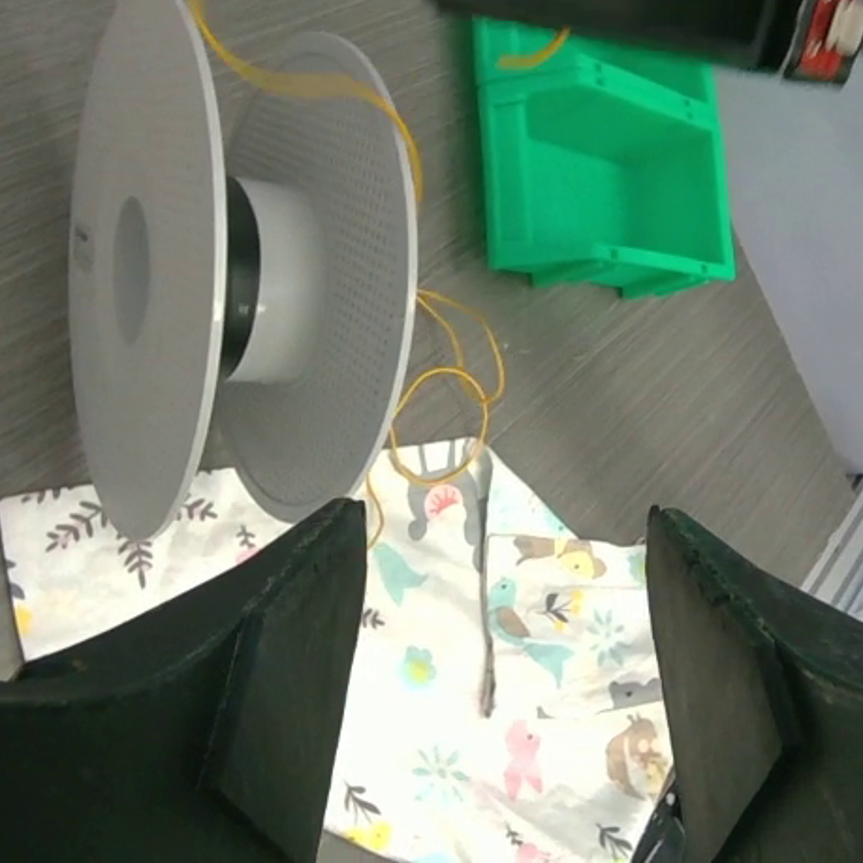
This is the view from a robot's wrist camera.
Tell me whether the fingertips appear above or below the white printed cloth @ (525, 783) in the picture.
above

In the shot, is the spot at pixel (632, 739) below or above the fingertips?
below

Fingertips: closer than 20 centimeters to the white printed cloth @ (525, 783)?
no

